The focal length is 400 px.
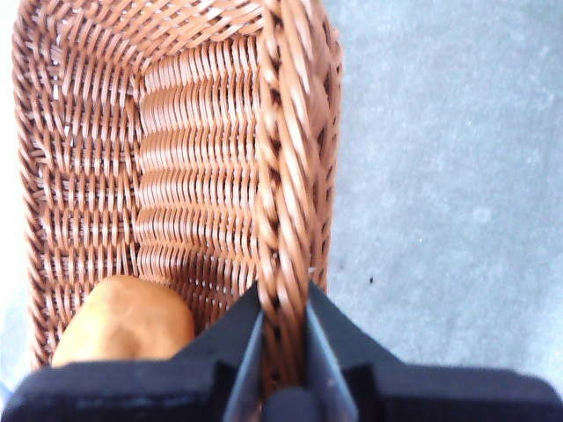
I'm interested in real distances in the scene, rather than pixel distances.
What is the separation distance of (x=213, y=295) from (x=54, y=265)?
0.301 feet

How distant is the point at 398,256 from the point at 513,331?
0.264ft

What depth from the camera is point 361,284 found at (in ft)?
0.93

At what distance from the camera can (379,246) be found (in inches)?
11.17

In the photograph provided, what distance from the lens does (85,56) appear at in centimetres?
22.3

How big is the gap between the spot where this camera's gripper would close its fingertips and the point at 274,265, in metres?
0.03

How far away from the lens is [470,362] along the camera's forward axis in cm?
24.4

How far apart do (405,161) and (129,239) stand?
194 mm

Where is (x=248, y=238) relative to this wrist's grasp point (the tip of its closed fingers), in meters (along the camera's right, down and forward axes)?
(-0.019, -0.012, 0.056)

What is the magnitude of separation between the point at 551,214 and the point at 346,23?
0.21 meters

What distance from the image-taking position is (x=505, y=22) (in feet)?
0.90

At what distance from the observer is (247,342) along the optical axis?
0.291ft

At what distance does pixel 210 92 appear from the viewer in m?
0.21

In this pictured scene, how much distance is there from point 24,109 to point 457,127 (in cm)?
26.4

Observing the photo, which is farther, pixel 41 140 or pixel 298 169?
pixel 41 140

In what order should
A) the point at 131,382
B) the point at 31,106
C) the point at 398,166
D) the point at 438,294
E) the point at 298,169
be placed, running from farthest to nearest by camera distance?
the point at 398,166
the point at 438,294
the point at 31,106
the point at 298,169
the point at 131,382

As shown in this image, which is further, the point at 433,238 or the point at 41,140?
the point at 433,238

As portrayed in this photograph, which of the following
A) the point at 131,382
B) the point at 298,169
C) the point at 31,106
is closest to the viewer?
the point at 131,382

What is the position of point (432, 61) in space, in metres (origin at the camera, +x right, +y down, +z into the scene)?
(0.105, -0.108, 0.292)

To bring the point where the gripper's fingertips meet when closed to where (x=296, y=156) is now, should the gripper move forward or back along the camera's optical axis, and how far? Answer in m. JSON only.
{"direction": "back", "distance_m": 0.026}

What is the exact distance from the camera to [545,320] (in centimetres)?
23.1

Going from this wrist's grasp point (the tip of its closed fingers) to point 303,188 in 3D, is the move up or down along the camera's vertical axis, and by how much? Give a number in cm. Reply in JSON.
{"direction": "up", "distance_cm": 3.2}

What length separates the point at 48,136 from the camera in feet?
0.71

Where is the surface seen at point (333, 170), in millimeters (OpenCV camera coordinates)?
(17, -14, 144)

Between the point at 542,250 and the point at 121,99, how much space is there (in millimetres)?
269

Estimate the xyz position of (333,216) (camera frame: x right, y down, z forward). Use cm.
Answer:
(3.5, 0.5, 30.4)
